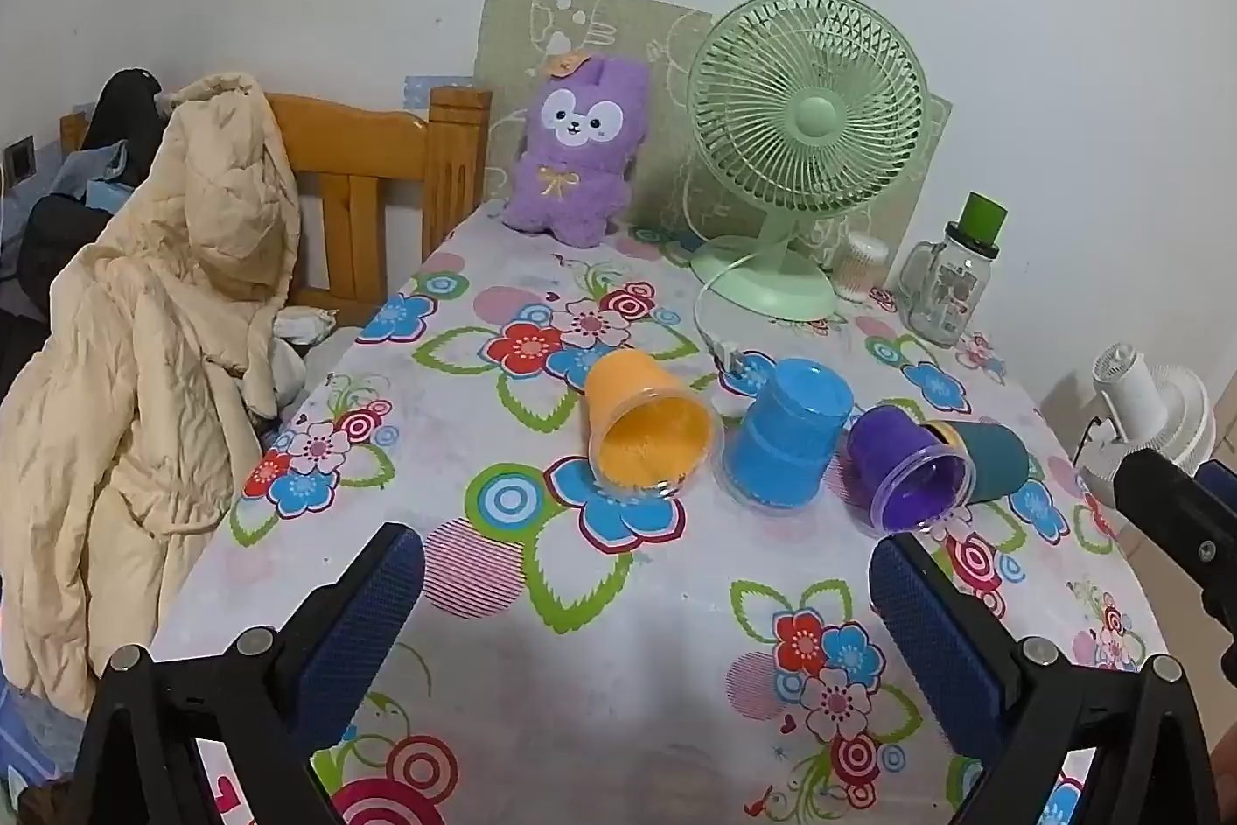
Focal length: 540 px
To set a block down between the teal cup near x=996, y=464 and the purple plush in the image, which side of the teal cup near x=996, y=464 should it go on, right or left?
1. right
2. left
2.

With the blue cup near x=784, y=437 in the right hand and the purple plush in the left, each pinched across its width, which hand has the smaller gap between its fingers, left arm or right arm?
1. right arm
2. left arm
1.

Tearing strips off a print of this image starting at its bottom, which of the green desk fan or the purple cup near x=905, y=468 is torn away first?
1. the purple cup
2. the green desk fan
1.

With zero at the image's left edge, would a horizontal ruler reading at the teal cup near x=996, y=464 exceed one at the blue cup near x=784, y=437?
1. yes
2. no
1.

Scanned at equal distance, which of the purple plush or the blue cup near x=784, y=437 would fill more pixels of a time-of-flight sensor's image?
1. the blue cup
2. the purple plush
2.

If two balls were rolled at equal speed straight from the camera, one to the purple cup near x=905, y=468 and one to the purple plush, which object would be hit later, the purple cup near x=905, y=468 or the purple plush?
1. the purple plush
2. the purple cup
1.

